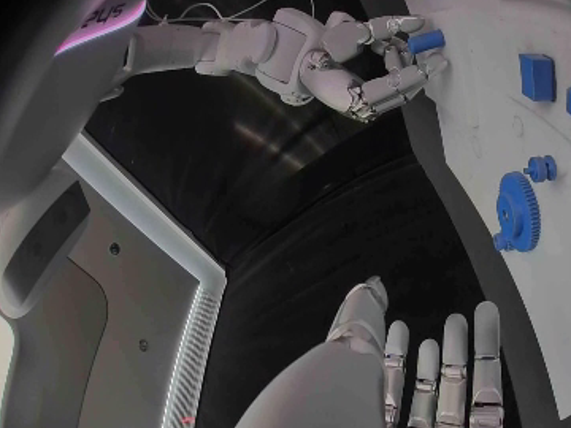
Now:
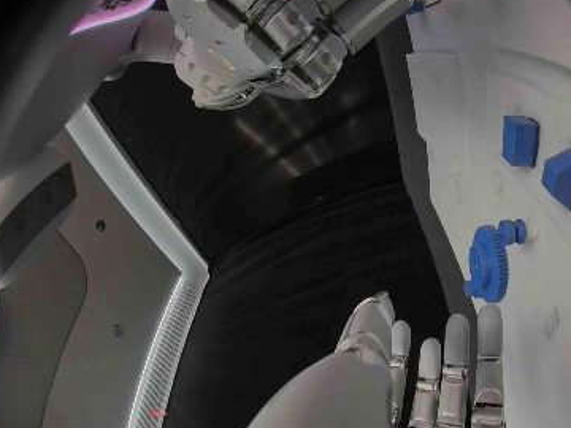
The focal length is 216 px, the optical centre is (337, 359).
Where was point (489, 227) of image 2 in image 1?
[515, 173]
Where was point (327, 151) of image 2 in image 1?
[329, 138]
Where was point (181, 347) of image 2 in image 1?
[206, 354]
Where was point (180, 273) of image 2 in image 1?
[198, 282]
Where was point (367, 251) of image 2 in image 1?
[383, 228]
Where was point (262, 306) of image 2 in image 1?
[283, 300]
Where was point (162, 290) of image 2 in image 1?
[182, 302]
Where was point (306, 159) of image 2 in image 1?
[310, 149]
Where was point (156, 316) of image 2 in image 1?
[178, 327]
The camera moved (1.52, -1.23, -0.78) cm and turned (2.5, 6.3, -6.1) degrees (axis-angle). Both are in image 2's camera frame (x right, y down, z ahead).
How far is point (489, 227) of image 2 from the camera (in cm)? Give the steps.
Same point in image 1: (515, 173)
Lens distortion: too large to triangulate
Estimated depth ≈ 15.6 cm
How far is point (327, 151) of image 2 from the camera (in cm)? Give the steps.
Same point in image 1: (329, 138)
Lens distortion: too large to triangulate
Estimated depth ≈ 85.7 cm
